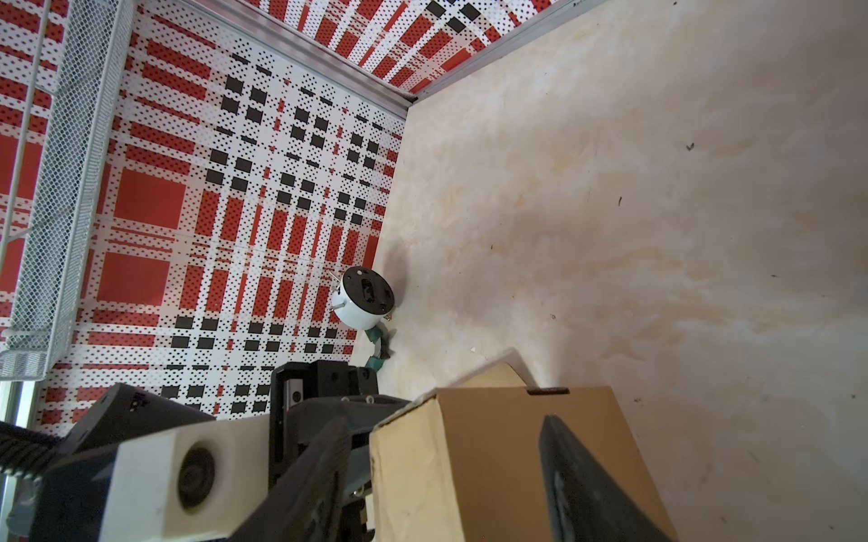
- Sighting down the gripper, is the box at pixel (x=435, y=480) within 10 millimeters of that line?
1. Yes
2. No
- 2.
